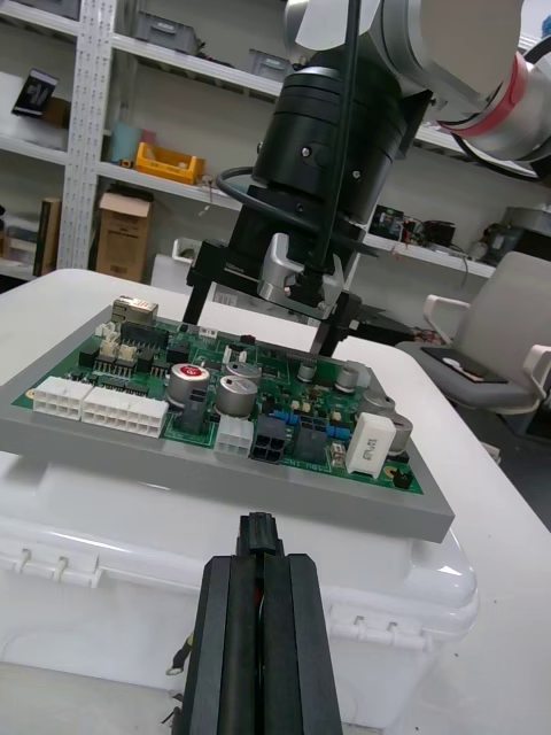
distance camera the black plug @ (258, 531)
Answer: 11.8cm
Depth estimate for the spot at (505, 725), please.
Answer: 27.0cm
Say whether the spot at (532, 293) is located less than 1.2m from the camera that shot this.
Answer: nope
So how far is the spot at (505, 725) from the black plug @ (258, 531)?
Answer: 27.3cm
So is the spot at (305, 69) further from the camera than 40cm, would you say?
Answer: nope
